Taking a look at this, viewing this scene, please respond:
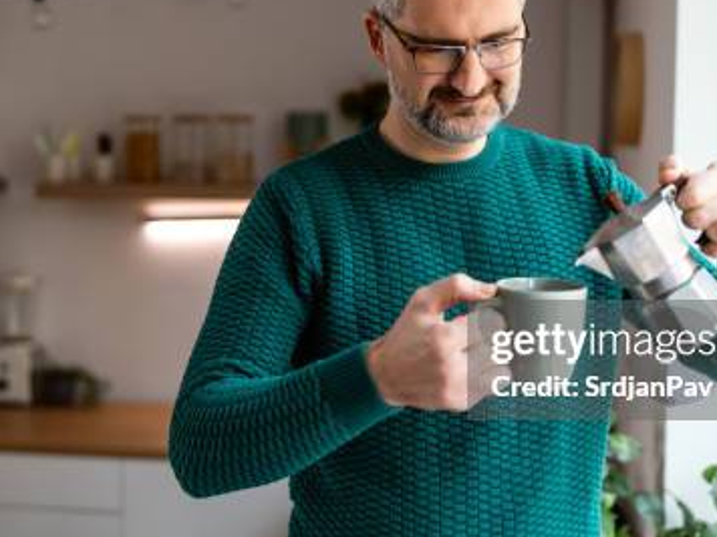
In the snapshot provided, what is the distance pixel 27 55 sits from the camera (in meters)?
3.66

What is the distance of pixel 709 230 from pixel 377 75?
262 cm

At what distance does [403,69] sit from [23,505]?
96.4 inches

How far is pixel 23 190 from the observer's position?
3694 millimetres

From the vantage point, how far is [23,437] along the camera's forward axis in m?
3.13

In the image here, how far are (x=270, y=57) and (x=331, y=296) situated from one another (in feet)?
8.46

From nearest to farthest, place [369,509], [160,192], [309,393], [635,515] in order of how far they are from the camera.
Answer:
[309,393] → [369,509] → [635,515] → [160,192]

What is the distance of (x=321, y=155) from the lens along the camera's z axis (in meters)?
1.15

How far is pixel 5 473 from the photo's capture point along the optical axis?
3120 mm

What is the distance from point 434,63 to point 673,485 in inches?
42.3

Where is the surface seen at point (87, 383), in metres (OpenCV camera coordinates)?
(-0.84, 0.35, 3.58)

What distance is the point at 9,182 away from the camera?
3.70 meters

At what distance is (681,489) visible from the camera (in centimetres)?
183

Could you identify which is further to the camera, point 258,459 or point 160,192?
point 160,192

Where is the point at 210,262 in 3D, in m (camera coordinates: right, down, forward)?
(-0.46, -0.02, 3.61)

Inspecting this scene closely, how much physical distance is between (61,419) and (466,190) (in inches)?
99.7

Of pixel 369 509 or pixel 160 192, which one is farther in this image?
pixel 160 192

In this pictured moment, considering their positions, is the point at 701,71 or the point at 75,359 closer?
the point at 701,71

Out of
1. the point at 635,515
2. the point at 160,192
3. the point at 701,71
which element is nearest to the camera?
the point at 701,71

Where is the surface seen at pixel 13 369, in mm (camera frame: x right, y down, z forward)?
(-1058, 308, 3540)

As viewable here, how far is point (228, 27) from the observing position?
11.7ft

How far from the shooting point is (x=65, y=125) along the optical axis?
3659 millimetres

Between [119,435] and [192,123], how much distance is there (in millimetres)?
987
